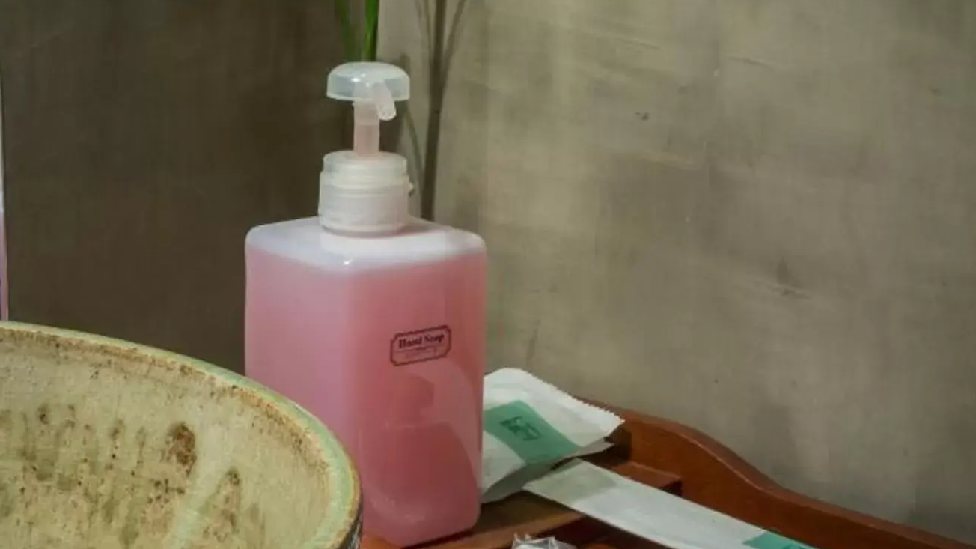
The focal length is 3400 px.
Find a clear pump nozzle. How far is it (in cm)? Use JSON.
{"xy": [365, 162], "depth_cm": 125.6}
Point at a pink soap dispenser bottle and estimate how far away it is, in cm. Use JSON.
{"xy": [379, 326], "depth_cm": 124.7}
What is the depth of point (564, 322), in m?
1.405
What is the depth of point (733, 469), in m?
1.321
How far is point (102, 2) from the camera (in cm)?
135.5
